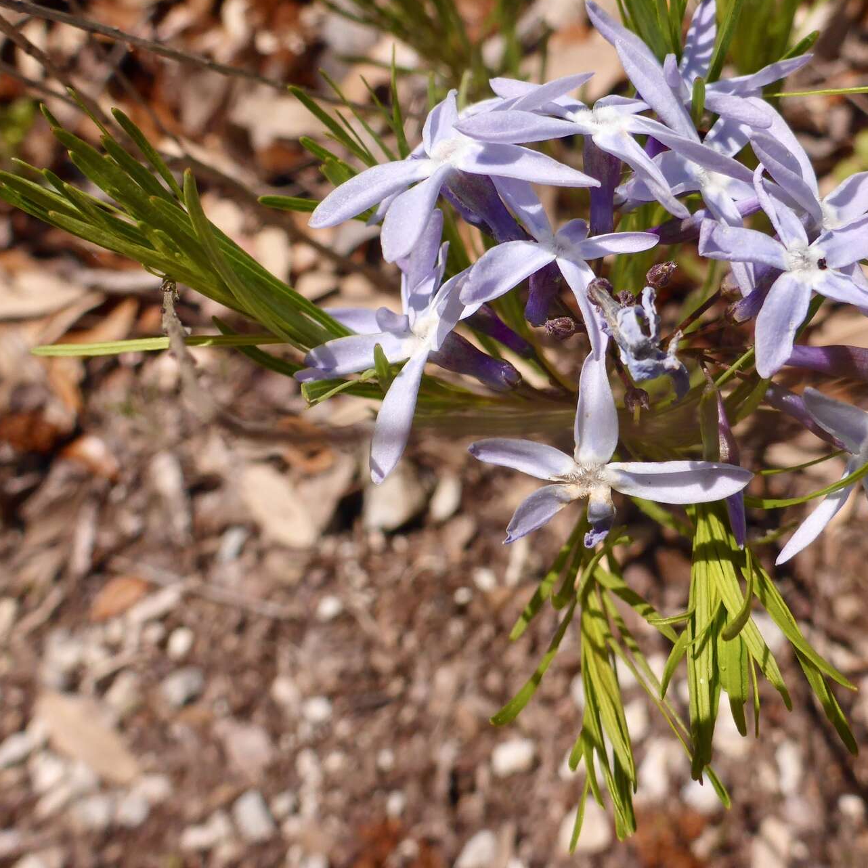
- Depth reading at the point at (550, 247), in millimetres?
- 90 millimeters.
- Depth reading at the pale blue star-shaped flower located at (599, 466), in millimetres?
- 92 millimeters.
- Depth reading at the flower cluster located at (625, 319), in millimetres?
- 87 millimeters.
